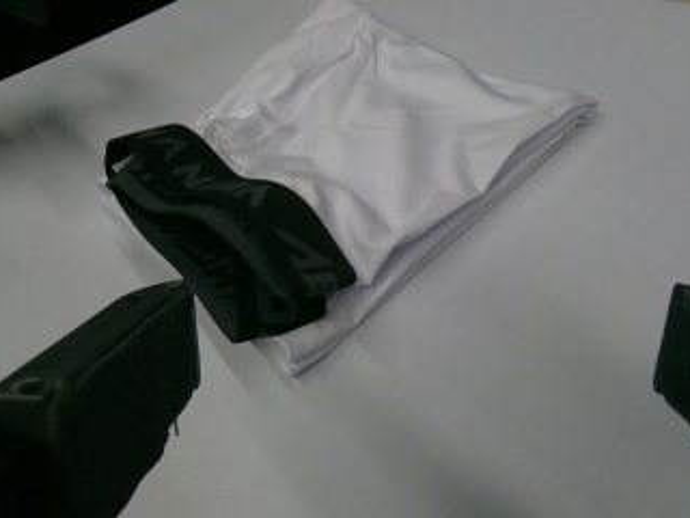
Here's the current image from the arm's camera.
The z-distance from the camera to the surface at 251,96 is 295 mm.
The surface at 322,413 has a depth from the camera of 172 mm.
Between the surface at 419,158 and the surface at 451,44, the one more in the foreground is the surface at 419,158.
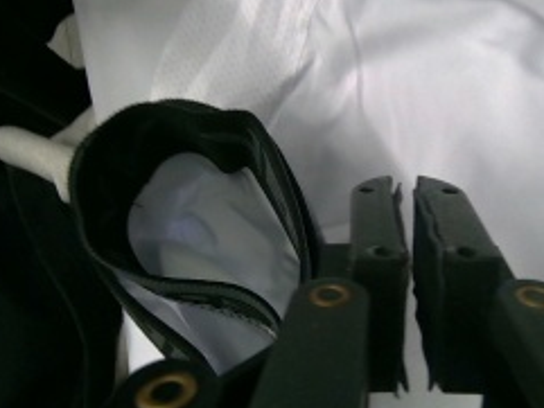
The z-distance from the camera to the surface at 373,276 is 74 mm.
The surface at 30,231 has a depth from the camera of 330 mm.
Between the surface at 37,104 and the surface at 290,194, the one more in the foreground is the surface at 290,194.
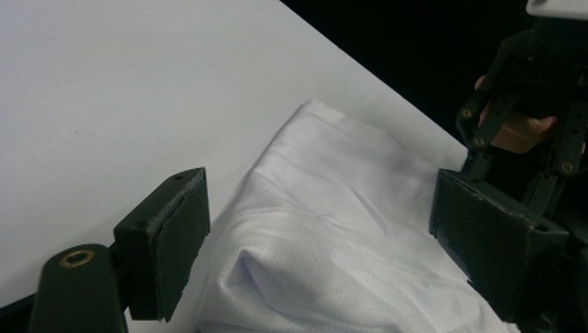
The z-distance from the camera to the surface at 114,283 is 52 mm.
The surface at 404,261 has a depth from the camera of 212 mm.
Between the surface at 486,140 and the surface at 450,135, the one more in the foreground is the surface at 486,140.
